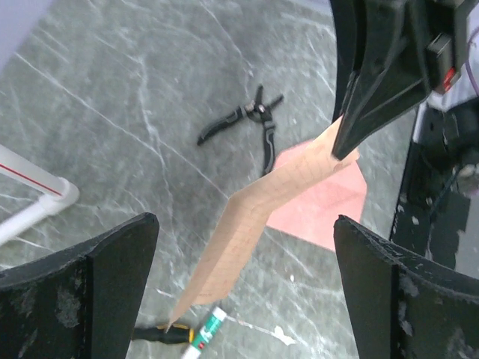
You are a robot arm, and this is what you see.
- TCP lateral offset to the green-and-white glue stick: 2.6 inches to the left
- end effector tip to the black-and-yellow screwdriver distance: 14.0 inches
